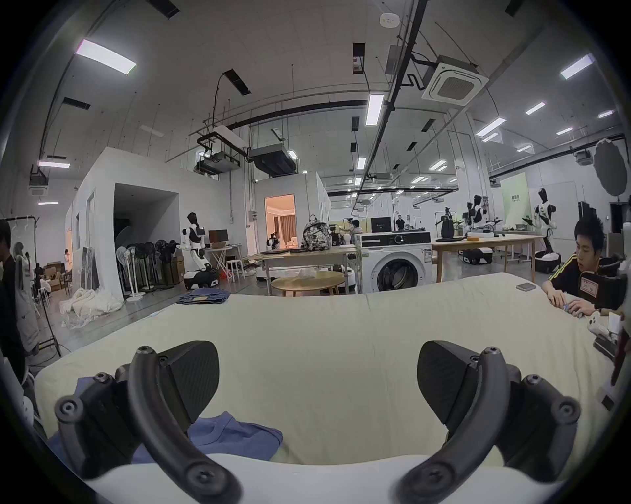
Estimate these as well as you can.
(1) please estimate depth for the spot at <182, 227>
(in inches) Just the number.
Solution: 160.0
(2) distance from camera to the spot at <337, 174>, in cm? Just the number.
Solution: 854.3
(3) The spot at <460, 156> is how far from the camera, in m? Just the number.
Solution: 4.743
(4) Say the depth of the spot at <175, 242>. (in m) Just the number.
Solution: 3.453
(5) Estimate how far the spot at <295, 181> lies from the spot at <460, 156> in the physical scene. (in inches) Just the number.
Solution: 242.2
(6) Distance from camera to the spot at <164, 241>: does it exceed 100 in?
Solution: yes
